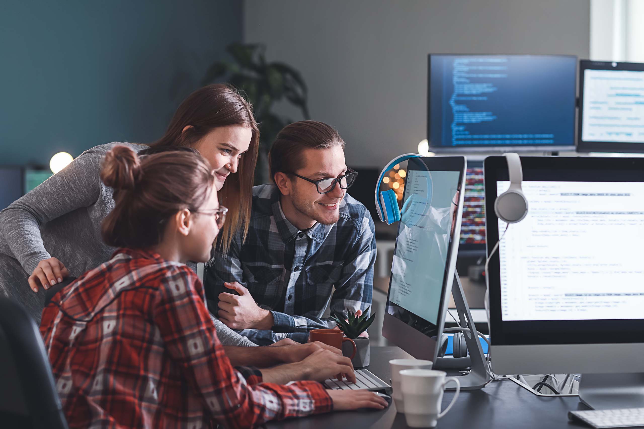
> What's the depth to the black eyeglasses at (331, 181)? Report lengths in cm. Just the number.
254.1
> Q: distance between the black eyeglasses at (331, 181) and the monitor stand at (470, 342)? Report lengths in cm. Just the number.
69.8
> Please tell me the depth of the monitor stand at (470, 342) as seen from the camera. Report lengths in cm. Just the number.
204.7
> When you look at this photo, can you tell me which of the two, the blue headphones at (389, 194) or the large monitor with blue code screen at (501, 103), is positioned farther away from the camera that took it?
large monitor with blue code screen
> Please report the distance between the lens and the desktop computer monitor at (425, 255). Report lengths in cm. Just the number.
200.5
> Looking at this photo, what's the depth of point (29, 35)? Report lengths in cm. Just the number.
411.5
